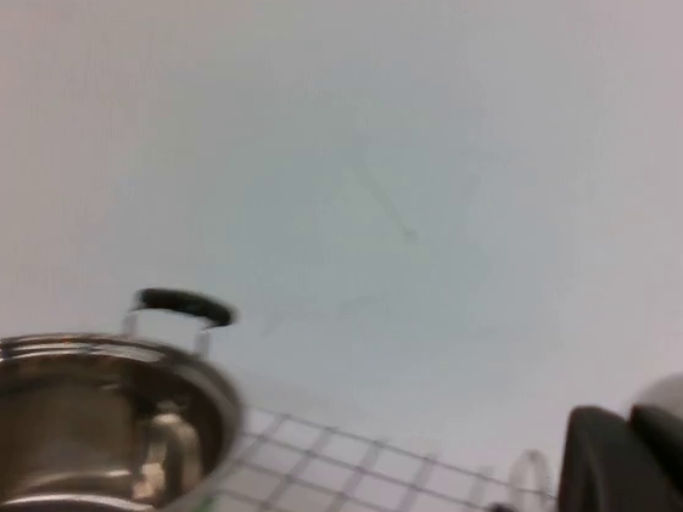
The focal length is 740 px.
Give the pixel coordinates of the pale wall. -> (x=369, y=135)
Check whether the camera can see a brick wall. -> No
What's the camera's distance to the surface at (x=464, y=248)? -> 0.562 m
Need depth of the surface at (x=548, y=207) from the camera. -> 0.526 m
